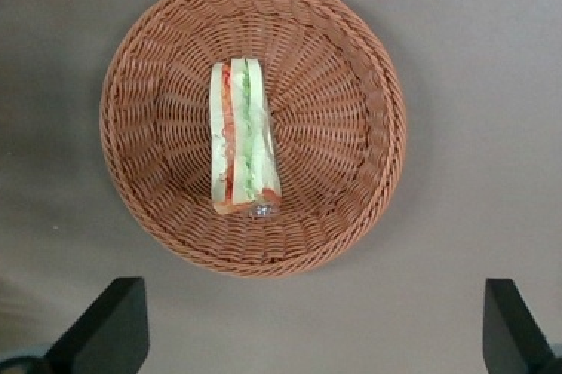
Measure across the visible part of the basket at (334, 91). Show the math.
Actual span ≈ 29.4 cm
Edges: (101, 124), (405, 124)
Span in pixels = 405 - 101 = 304 px
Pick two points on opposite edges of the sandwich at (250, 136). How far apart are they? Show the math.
Actual span ≈ 5.3 cm
Edges: (213, 137), (272, 136)
Span in pixels = √((272 - 213)² + (137 - 136)²) = 59 px
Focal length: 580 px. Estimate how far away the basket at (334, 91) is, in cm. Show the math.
Depth = focal length · actual span / span in pixels = 580 · 29.4 / 304 = 56.1 cm
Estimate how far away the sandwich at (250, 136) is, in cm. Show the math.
Depth = focal length · actual span / span in pixels = 580 · 5.3 / 59 = 52.1 cm
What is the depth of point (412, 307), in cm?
61.4
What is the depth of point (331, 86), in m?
0.571
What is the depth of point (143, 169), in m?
0.578
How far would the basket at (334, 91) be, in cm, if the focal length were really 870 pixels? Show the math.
Depth = focal length · actual span / span in pixels = 870 · 29.4 / 304 = 84.1 cm
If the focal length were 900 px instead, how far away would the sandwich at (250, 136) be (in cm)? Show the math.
Depth = focal length · actual span / span in pixels = 900 · 5.3 / 59 = 80.8 cm
